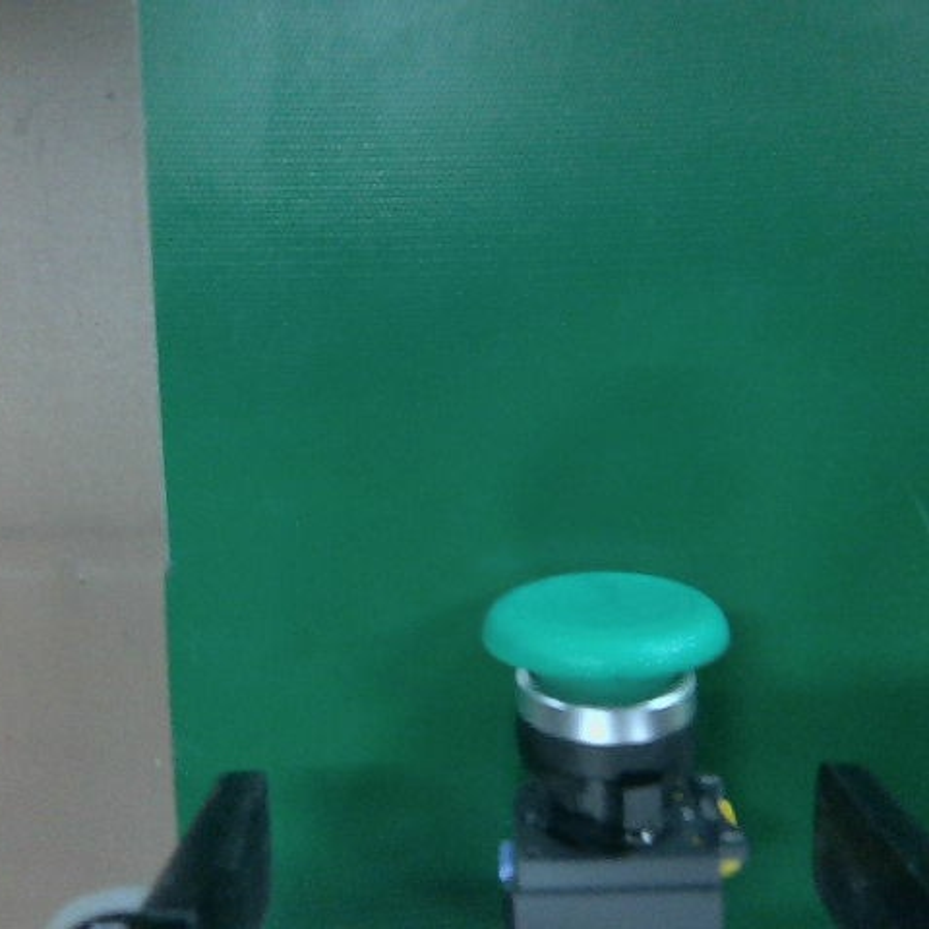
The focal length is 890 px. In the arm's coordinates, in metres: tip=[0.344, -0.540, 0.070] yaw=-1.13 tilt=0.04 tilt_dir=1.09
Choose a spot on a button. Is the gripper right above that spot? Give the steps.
Button: at (606, 659)
Where the gripper would land: (538, 794)
Offset right in the image ≈ 0.011 m
Offset up in the image ≈ 0.028 m
Image right, in the arm's axes = (cos(yaw), sin(yaw)) = (cos(-1.13), sin(-1.13)) = (0.427, -0.904)
Image up, in the arm's axes = (-sin(yaw), cos(yaw)) = (0.904, 0.427)
Move = offset right × image right + offset up × image up = 0.011 × (0.427, -0.904) + 0.028 × (0.904, 0.427) = (0.030, 0.002) m
Goal = tip + move = (0.344, -0.540) + (0.030, 0.002) = (0.374, -0.538) m
Distance to move = √(0.030² + 0.002²) = 0.030 m
Lined up (within 0.02 m)? 0.030 ≥ 0.02, so no
